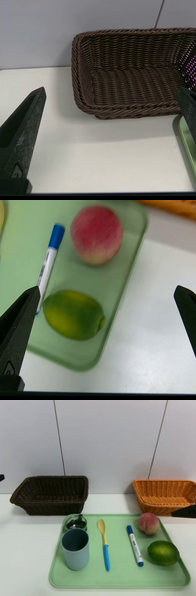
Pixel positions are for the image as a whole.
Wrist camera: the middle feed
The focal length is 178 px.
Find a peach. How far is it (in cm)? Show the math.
Pixel: (96, 234)
Endpoints: (73, 242), (122, 226)
Apparent size = √((122 - 73)² + (242 - 226)²) = 52 px
Physical size ≈ 6.5 cm
Depth = focal length · physical size / apparent size = 178 · 6.5 / 52 = 22.2 cm
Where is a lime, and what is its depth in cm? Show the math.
Pixel: (73, 314)
Endpoints: (44, 301), (102, 328)
Apparent size = √((102 - 44)² + (328 - 301)²) = 64 px
Physical size ≈ 8.5 cm
Depth = focal length · physical size / apparent size = 178 · 8.5 / 64 = 23.6 cm
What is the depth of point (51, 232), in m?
0.29
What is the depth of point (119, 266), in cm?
27.1
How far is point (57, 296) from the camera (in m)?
0.23
